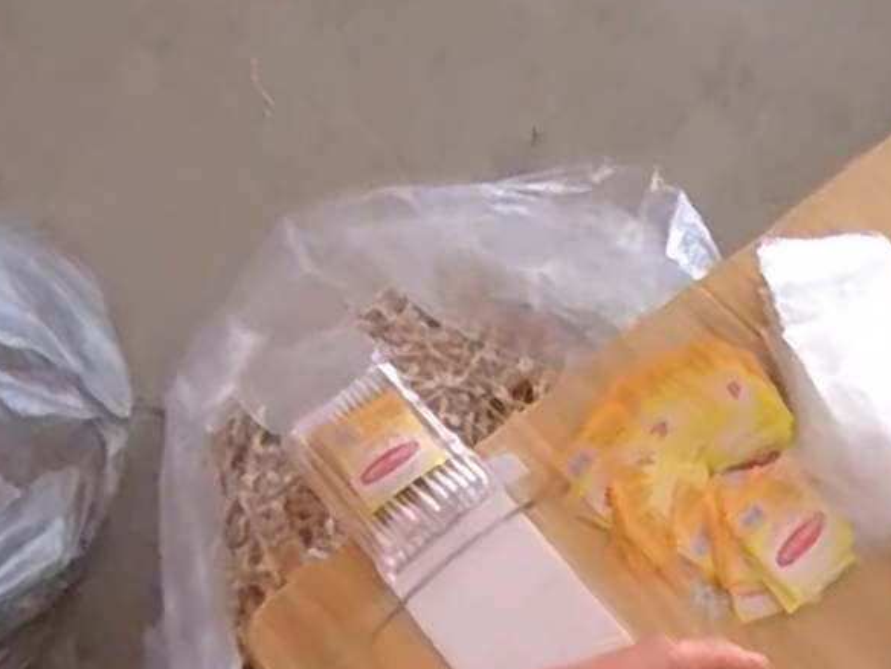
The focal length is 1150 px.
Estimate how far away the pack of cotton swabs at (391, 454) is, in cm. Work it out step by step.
Opposite edges: (330, 399), (445, 533)
Physical size: about 7.4 cm
Size in pixels = sqrt((445 - 330)^2 + (533 - 399)^2) = 177 px
Depth = focal length * physical size / size in pixels = 1150 * 7.4 / 177 = 48.1 cm
